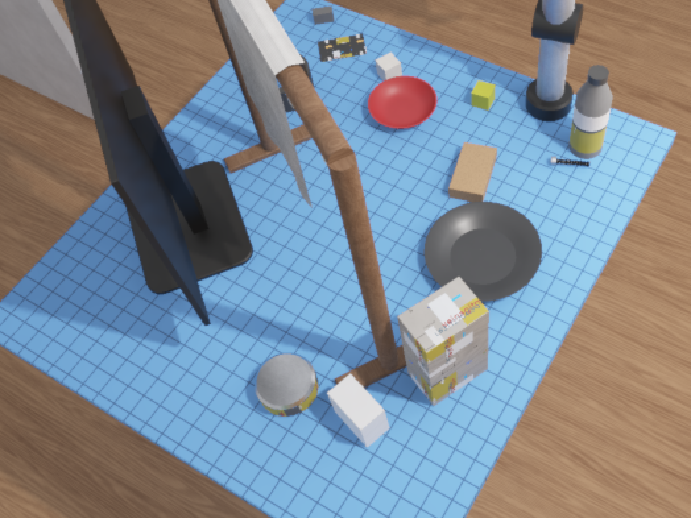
(1) Estimate the distance from the camera to the monitor at column 150, row 161. (in cm) Answer in a sentence.
Solution: The z-distance from the camera to the monitor at column 150, row 161 is 112.6 cm.
(2) Estimate the distance from the camera to the point at column 282, row 393. (in cm) Answer in a sentence.
Solution: The z-distance from the camera to the point at column 282, row 393 is 109.2 cm.
(3) Estimate the distance from the camera to the box at column 359, row 410. (in cm) Answer in a sentence.
Solution: The z-distance from the camera to the box at column 359, row 410 is 102.5 cm.
(4) Estimate the distance from the camera to the bowl at column 402, row 102. (in cm) Answer in a sentence.
Solution: The z-distance from the camera to the bowl at column 402, row 102 is 138.1 cm.
